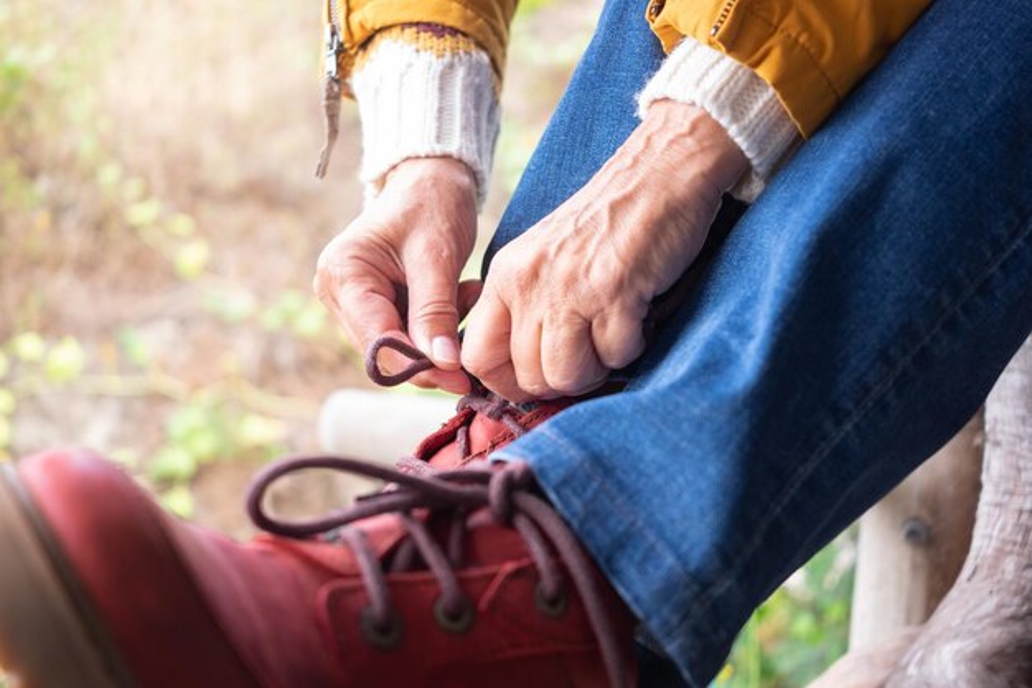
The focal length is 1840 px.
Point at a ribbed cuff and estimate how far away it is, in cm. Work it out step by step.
Location: (426, 109)
Opposite edges: (356, 99), (497, 121)
Apparent size = sqrt((497 - 356)**2 + (121 - 99)**2) = 143 px
Real size ~ 6.9 cm
Depth = focal length * real size / apparent size = 1840 * 6.9 / 143 = 88.8 cm
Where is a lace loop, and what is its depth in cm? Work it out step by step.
Location: (403, 373)
Opposite edges: (366, 362), (432, 362)
Apparent size = 432 - 366 = 66 px
Real size ~ 2.9 cm
Depth = focal length * real size / apparent size = 1840 * 2.9 / 66 = 80.8 cm
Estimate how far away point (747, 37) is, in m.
0.726
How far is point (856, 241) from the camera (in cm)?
69.1
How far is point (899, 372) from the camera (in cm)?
69.0
